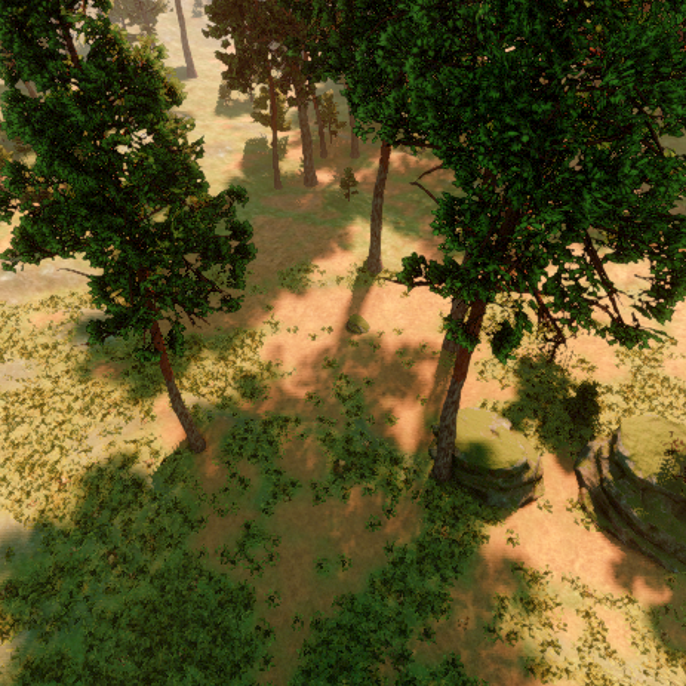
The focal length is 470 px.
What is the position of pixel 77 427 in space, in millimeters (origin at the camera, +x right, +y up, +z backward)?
(-15371, -4779, -26618)

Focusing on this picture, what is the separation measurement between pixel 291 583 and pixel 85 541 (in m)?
10.1

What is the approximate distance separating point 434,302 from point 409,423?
11.0m

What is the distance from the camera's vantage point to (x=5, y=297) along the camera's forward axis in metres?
31.9

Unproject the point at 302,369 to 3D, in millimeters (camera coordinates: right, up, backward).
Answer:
(-2863, -1638, -32262)

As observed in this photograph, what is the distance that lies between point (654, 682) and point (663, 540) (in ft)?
19.1

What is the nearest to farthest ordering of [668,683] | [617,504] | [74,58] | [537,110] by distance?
[537,110] < [74,58] < [668,683] < [617,504]

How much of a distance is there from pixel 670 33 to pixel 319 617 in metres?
24.6

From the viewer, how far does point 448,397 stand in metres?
23.5

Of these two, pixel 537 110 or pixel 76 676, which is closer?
pixel 537 110

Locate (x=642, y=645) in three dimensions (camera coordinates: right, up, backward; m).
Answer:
(12.33, -12.44, -22.78)

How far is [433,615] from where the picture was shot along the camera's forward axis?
23.1 metres

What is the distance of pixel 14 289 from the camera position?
32.7 meters

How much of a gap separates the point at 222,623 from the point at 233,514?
482 centimetres

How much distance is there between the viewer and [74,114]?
11.8 meters

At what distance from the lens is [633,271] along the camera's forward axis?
38.6 metres

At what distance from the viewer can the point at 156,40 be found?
41.5ft

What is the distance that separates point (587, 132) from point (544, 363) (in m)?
21.1

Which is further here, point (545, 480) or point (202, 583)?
point (545, 480)

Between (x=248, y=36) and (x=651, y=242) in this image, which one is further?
(x=248, y=36)

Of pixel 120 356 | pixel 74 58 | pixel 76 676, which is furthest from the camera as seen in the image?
pixel 120 356

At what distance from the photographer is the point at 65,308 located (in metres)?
32.2

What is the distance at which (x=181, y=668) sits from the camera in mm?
20719
